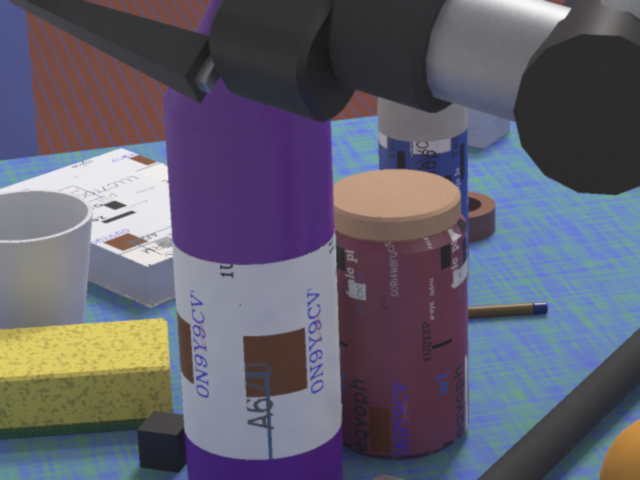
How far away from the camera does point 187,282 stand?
47.23 inches

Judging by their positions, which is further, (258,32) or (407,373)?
(407,373)

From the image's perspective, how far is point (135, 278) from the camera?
151.1cm

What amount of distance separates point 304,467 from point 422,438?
9.0 centimetres

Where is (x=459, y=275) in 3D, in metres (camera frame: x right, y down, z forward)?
(0.079, 0.020, 1.270)

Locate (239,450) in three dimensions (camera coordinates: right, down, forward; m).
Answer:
(-0.044, 0.114, 1.221)

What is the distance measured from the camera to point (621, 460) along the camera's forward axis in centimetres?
116.1

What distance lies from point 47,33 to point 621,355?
3554 millimetres

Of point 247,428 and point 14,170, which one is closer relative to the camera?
point 247,428

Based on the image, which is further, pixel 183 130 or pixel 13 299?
pixel 13 299

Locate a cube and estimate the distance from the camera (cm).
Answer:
(162, 442), 128.9 cm

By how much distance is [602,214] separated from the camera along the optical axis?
1628mm

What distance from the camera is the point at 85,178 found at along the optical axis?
1.647m

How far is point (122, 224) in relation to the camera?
156.2 centimetres

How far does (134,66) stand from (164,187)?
2.126ft

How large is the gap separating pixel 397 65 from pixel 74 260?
21.38 inches

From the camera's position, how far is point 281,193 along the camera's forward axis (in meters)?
1.165

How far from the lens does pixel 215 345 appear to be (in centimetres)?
120.1
